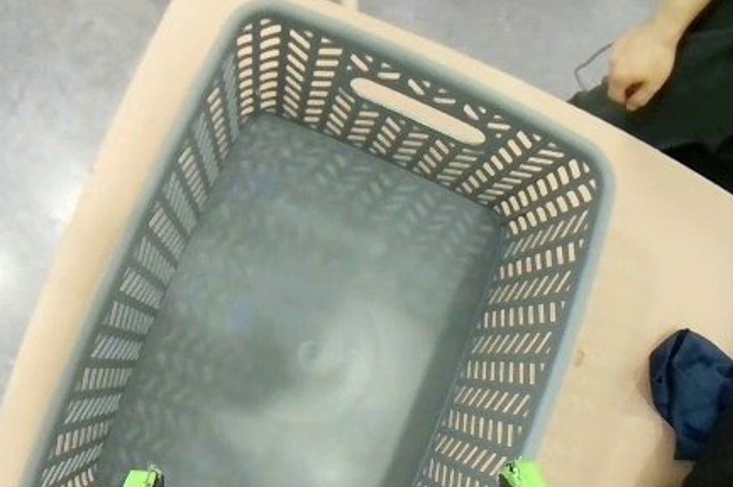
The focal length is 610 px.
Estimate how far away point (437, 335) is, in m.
0.41
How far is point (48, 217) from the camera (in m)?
1.24
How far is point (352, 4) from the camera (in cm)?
132.0
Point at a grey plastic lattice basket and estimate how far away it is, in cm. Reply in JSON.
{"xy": [329, 333], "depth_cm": 40.2}
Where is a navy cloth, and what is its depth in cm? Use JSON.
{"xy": [698, 381], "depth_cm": 41.0}
